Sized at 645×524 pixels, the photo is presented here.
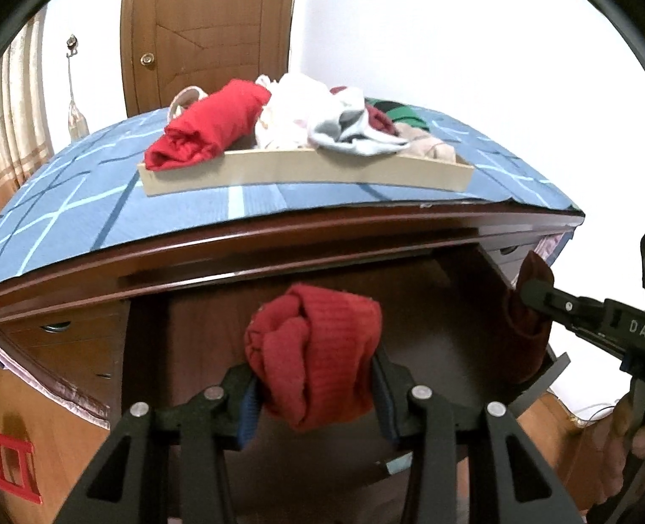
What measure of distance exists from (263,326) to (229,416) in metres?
0.035

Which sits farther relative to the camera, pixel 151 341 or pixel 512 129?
pixel 512 129

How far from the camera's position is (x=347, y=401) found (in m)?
0.089

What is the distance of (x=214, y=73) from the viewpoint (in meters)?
0.937

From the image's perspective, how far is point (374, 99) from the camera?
312 mm

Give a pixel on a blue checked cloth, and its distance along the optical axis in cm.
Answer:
(114, 201), 16.7 cm

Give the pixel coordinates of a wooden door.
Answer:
[207,45]

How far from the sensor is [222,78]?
38.54 inches

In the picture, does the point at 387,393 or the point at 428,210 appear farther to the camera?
the point at 428,210

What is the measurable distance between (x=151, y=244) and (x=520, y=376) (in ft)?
0.869

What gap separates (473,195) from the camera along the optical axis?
0.216 metres

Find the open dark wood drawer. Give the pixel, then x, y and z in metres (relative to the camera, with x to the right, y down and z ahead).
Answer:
(444, 324), at (0.150, 0.074, 0.286)

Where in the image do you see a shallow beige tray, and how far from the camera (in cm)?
(308, 178), 19.2 cm

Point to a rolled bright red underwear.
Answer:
[313, 353]

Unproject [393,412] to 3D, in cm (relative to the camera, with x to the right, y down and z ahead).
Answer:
(2.2, 4.6, 6.7)

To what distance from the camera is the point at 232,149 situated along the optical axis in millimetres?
197

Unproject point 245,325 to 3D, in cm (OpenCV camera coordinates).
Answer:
(-8.3, 6.8, 26.4)

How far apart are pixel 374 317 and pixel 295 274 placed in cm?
23.1

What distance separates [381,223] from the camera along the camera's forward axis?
185 millimetres

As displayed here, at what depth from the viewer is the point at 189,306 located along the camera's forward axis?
270mm

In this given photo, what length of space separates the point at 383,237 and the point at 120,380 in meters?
0.240
